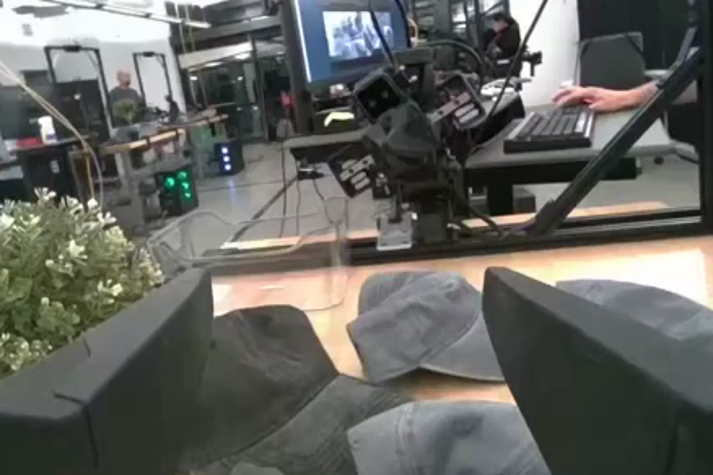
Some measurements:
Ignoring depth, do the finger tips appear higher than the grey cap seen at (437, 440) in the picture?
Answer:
yes
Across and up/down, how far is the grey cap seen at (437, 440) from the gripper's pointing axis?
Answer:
right: 2.8 inches; down: 7.0 inches
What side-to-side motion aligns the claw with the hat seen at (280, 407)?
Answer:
left: 0.8 inches
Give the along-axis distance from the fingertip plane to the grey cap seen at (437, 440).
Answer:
5.3 inches
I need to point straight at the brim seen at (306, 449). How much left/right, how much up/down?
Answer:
left: 0.1 inches; down: 9.2 inches
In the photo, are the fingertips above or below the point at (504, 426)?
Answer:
above
